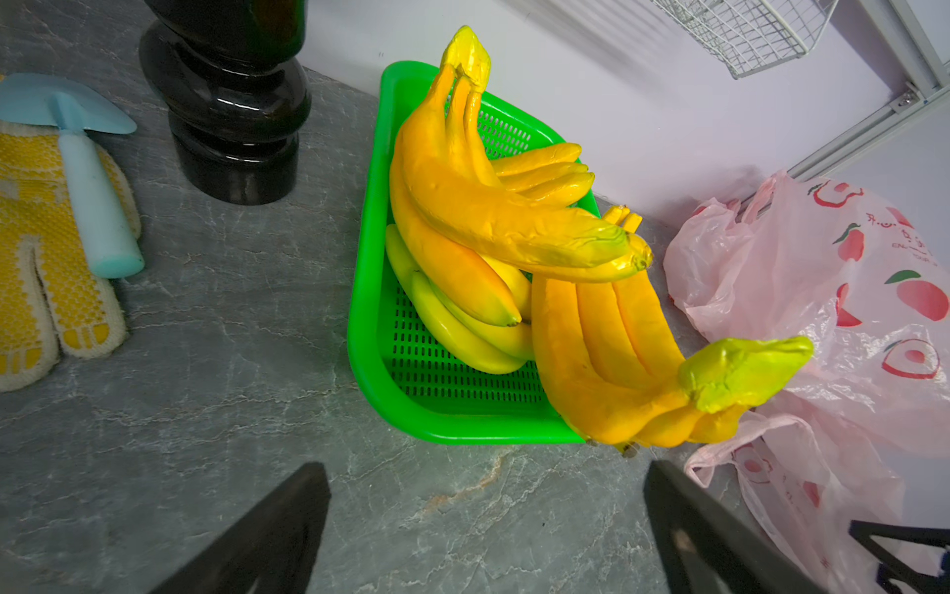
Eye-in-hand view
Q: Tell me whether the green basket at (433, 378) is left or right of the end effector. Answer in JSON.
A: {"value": "left"}
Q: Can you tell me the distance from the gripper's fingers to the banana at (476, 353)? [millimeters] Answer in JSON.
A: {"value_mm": 189}
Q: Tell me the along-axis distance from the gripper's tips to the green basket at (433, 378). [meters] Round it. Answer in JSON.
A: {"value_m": 0.18}
